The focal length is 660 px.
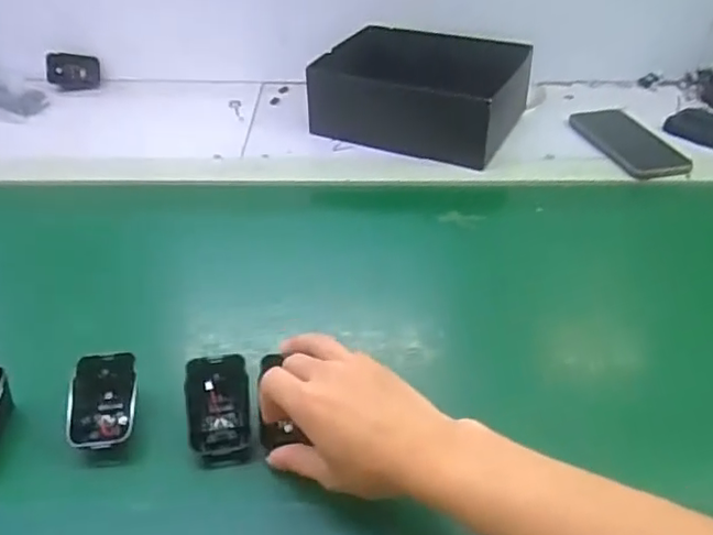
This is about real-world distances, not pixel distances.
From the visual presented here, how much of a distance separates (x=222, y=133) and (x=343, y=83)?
169 mm

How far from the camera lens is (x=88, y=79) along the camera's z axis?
0.93 meters

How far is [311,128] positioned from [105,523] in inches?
21.03

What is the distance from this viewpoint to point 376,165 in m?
0.78

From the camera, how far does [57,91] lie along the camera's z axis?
0.93 meters

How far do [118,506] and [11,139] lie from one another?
0.58 m

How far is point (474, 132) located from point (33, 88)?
0.62 metres

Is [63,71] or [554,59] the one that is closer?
[63,71]

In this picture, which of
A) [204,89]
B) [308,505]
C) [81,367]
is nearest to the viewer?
[308,505]

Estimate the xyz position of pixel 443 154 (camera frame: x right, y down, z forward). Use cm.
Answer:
(10.1, -13.0, 76.4)

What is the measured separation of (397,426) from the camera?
368 mm

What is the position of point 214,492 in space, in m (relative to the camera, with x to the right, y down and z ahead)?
(-0.095, 0.151, 0.443)

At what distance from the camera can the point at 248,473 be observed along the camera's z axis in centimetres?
45.5

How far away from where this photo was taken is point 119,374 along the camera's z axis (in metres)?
0.48

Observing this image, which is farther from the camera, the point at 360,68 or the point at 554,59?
the point at 554,59

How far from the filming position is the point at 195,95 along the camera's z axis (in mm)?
935

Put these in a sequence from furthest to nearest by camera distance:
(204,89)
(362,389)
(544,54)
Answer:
1. (544,54)
2. (204,89)
3. (362,389)

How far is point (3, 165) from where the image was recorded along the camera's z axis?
80.6 cm

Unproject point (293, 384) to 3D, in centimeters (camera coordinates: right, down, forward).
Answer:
(-3.8, 7.1, 40.0)

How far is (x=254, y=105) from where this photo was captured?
35.26 inches

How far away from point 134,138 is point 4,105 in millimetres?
193

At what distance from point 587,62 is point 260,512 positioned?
87.9 centimetres
